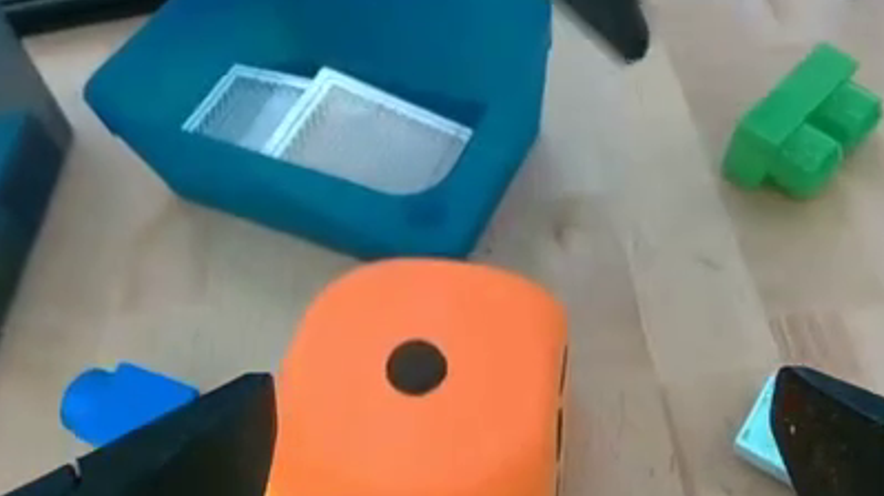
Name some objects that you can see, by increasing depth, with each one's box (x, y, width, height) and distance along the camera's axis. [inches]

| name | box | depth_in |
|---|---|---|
| blue toy block | [60, 363, 139, 84] | 10.5 |
| green toy block | [724, 44, 158, 155] | 11.5 |
| white mesh packet | [266, 69, 206, 126] | 12.6 |
| white mesh packet | [182, 64, 130, 89] | 14.4 |

